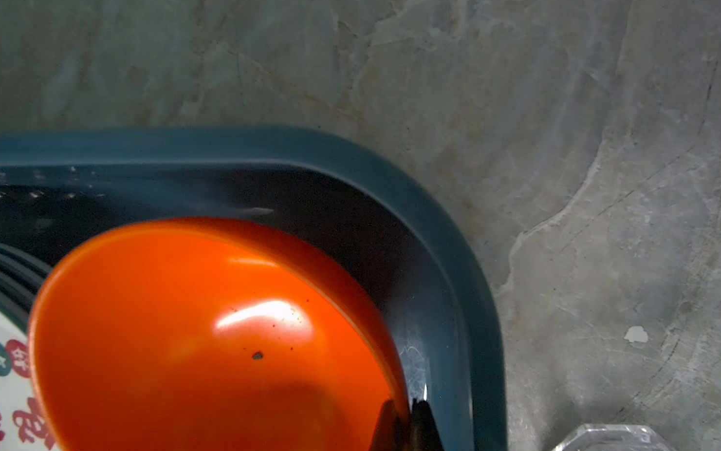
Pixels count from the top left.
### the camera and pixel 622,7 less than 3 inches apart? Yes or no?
No.

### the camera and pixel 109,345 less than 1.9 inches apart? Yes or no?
No.

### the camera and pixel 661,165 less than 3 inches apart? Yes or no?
No.

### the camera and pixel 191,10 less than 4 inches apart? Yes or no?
No.

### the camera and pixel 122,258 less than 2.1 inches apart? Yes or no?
No.

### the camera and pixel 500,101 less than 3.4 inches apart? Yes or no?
No.

